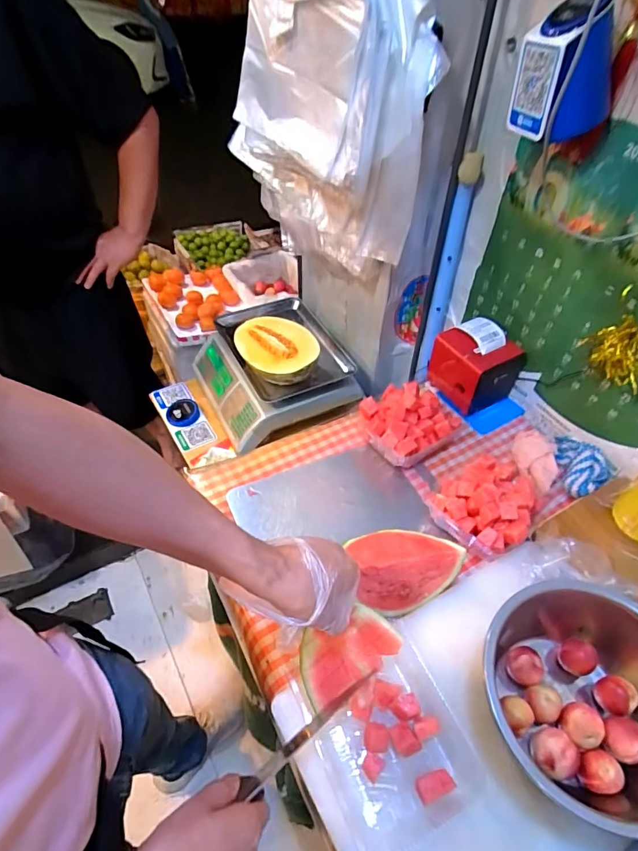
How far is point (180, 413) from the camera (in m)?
1.07
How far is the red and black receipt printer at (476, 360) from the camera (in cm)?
84.7
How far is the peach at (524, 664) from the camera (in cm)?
53.8
